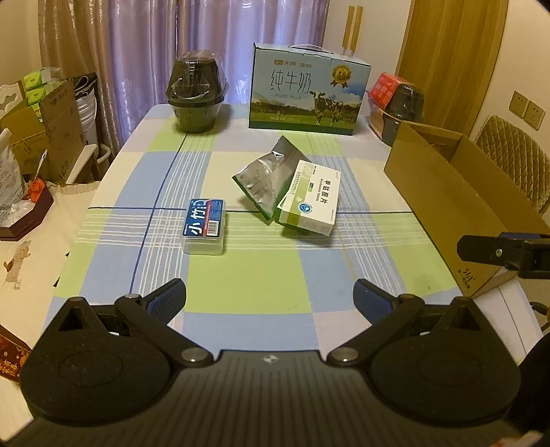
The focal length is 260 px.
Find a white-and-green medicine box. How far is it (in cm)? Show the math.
Pixel: (311, 198)
Edge pixels: (288, 190), (337, 204)
Size in the image = sqrt((337 - 288)^2 + (204 - 190)^2) = 51 px
Actual size: about 7.1 cm
Depth = focal length * actual size / size in the image = 260 * 7.1 / 51 = 36.2 cm
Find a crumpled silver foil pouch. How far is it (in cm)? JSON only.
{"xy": [263, 179], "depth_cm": 38.4}
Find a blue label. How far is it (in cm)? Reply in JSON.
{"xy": [205, 225], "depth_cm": 32.7}
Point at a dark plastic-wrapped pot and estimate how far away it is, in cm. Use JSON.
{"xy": [196, 95], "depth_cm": 47.1}
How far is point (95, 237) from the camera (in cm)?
32.1
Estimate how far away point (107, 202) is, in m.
0.373
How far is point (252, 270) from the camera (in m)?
0.322
